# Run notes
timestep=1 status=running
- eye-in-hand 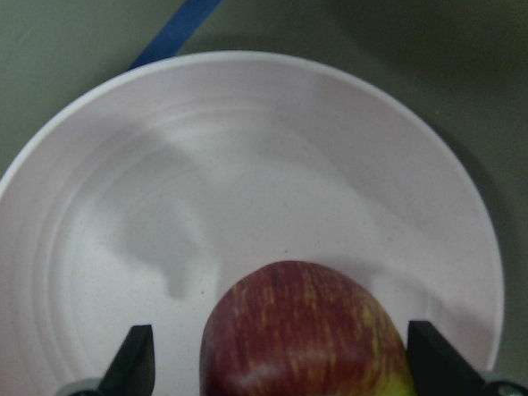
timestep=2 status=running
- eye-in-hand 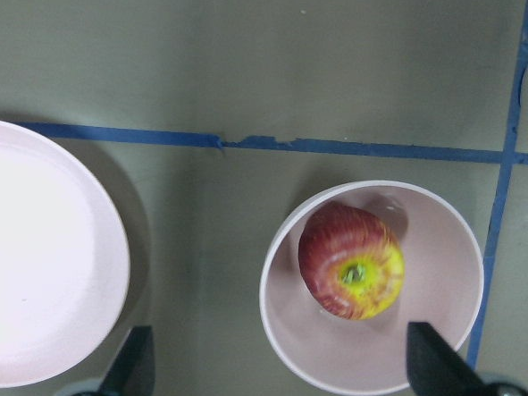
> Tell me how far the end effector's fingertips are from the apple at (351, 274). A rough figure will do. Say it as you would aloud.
one hundred twenty-eight millimetres
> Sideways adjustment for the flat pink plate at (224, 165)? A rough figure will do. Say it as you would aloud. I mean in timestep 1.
left twenty millimetres
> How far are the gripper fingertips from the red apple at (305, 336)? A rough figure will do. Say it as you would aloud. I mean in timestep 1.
forty millimetres
